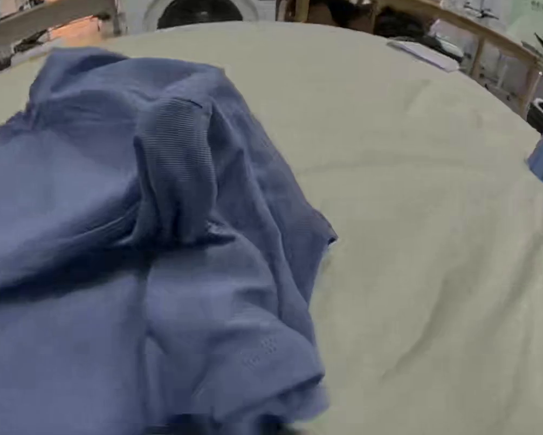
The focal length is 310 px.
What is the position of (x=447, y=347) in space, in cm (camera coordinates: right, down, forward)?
(8.6, 5.6, 12.2)

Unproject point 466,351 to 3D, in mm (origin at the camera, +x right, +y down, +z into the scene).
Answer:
(98, 58, 122)

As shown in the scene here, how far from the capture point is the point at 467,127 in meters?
0.326

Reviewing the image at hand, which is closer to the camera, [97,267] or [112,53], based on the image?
[97,267]

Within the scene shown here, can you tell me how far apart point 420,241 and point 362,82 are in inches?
10.57

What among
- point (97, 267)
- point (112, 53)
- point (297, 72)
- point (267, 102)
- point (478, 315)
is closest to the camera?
point (97, 267)

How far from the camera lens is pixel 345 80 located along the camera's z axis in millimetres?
359

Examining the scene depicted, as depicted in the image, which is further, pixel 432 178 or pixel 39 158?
pixel 432 178

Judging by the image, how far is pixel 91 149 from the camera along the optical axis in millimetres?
162

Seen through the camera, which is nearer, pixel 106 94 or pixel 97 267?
pixel 97 267

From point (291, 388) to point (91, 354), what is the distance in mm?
73

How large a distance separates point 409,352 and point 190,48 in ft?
1.688

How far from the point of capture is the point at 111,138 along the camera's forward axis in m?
0.162

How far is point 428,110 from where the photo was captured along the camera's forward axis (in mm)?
335

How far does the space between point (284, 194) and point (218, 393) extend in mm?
88

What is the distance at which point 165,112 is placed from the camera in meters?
0.100

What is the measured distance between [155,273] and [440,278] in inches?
5.66

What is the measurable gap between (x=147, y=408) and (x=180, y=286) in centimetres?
4.4

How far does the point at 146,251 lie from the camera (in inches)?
4.64

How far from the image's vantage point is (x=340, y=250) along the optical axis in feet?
0.511

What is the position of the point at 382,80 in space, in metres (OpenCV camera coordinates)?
(0.153, -0.191, 0.387)

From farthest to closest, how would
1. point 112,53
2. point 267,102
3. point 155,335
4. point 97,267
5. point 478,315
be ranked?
point 267,102 > point 112,53 > point 478,315 > point 97,267 > point 155,335

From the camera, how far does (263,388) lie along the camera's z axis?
0.267ft
